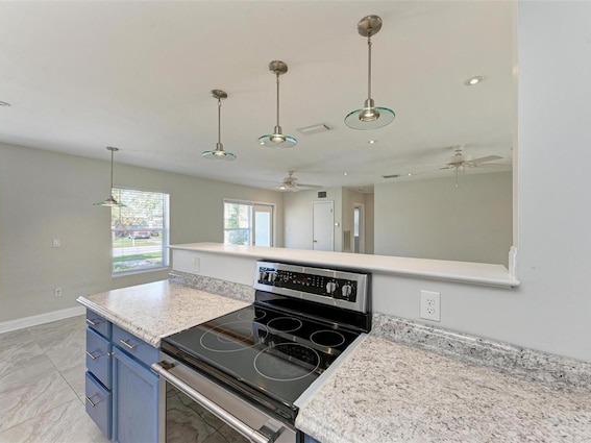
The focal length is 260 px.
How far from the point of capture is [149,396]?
4.09 feet

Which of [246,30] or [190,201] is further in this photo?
[190,201]

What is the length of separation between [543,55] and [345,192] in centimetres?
629

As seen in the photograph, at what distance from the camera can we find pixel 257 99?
2174mm

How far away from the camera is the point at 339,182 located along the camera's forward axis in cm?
639

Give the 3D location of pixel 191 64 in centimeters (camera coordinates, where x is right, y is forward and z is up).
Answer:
(-67, 171, 103)

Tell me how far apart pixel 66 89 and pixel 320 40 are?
200 cm

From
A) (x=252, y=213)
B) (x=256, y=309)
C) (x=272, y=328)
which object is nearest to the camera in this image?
(x=272, y=328)

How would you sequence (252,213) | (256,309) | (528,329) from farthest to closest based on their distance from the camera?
(252,213)
(256,309)
(528,329)

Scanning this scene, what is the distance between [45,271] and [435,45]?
5.22 metres

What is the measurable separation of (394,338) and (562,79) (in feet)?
3.70

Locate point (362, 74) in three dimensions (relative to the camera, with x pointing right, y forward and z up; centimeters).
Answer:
(47, 176, 103)

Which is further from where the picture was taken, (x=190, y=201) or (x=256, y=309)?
(x=190, y=201)

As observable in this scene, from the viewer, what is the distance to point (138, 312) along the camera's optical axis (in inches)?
60.1

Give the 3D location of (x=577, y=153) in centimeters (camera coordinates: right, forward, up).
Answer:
(91, 78, 22)

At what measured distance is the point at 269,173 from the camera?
17.6ft

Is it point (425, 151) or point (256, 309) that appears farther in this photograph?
point (425, 151)

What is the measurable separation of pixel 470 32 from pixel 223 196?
5635 mm

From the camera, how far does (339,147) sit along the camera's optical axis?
3.50 m

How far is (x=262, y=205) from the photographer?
751 cm

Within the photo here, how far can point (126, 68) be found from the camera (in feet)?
5.81

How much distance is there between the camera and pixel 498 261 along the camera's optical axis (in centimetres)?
491

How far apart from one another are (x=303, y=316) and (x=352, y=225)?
6.36 m
